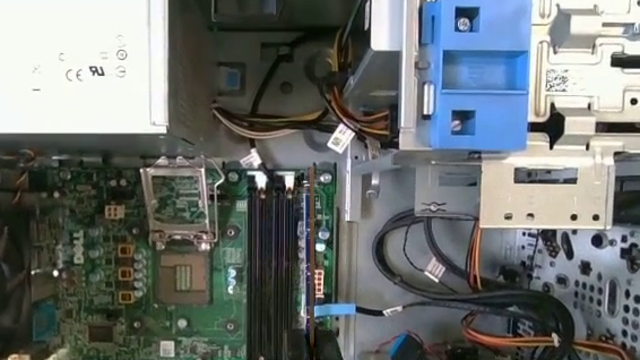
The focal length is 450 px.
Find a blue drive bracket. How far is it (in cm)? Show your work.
Position in the image: (475, 36)
Endpoints: (421, 50), (529, 53)
Size in the image = √((529 − 421)² + (53 − 50)²) = 108 px
Real size ≈ 4.5 cm
Depth = focal length × real size ÷ size in the image = 450 × 4.5 ÷ 108 = 18.8 cm
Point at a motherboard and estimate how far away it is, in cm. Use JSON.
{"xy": [189, 265], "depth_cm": 35.0}
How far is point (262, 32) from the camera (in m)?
0.35
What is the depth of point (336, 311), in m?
0.34
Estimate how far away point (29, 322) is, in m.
0.30
